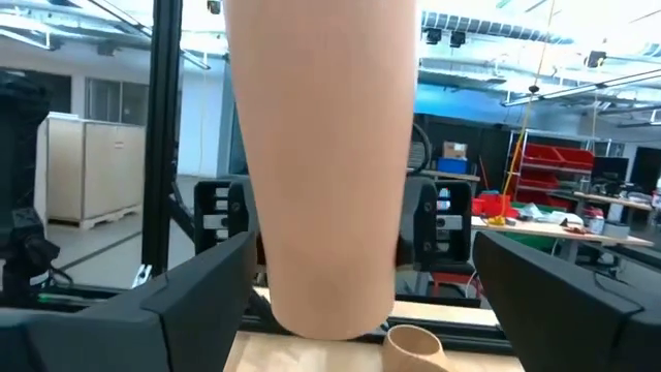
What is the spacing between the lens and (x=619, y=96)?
475.4 centimetres

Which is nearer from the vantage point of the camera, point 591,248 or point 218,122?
point 591,248

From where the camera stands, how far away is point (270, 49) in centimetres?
9.7

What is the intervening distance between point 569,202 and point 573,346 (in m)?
4.67

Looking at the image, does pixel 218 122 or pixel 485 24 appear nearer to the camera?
pixel 485 24

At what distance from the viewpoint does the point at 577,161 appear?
441.0cm

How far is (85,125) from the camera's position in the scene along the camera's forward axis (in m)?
3.31

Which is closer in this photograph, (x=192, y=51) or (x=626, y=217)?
(x=626, y=217)

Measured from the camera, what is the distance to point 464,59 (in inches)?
180.17

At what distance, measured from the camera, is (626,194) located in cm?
339.8

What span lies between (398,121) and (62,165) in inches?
166.43

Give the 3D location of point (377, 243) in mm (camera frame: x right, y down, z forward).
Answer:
(17, 21, 126)

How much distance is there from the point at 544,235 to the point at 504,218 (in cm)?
27.3

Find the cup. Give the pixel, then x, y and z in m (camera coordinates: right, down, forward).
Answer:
[325,164], at (-0.002, -0.007, 0.108)

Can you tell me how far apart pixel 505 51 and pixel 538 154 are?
1483 millimetres

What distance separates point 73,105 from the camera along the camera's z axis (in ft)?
15.02

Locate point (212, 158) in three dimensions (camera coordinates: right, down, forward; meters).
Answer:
(-1.911, -0.457, 5.306)

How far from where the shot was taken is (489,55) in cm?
453.2
